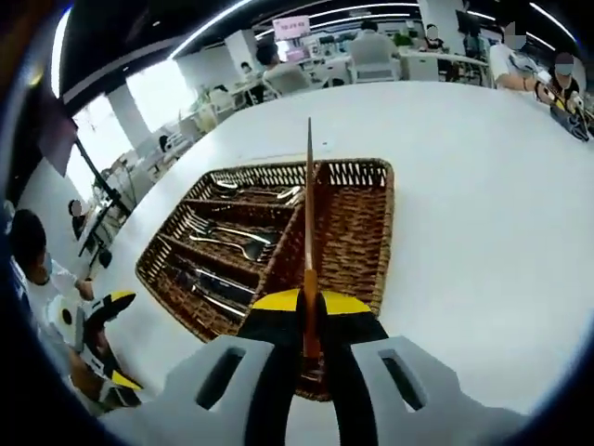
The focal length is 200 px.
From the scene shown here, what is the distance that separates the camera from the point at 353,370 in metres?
0.045

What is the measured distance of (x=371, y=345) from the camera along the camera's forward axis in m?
0.056

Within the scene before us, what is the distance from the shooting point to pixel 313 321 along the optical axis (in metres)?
0.097

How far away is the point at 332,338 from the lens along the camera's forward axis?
0.066 m

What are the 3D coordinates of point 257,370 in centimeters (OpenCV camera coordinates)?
(-1.5, 4.8, 4.2)

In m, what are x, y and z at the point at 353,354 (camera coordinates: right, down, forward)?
(0.016, 0.050, 0.052)

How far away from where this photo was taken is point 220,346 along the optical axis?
0.052 metres

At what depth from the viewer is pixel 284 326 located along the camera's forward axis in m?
0.072

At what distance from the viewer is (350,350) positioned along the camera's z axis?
0.054 meters

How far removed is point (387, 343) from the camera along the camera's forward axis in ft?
0.180

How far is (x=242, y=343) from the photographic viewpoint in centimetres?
5.5

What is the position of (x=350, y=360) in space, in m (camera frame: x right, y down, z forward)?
(0.015, 0.051, 0.050)
